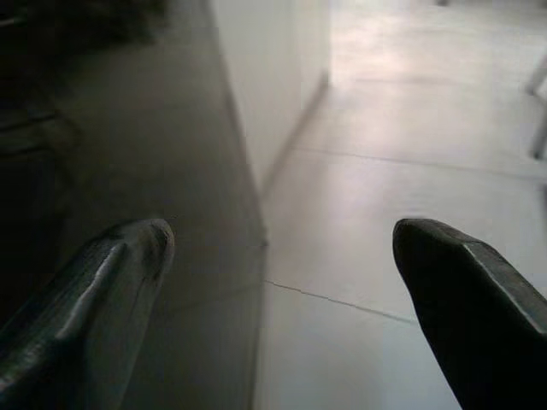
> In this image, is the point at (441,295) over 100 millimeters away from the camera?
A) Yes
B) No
B) No
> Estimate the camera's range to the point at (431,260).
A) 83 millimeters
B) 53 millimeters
A) 83 millimeters
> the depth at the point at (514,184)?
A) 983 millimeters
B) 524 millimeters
A) 983 millimeters
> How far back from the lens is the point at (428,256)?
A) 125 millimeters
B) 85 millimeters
B) 85 millimeters
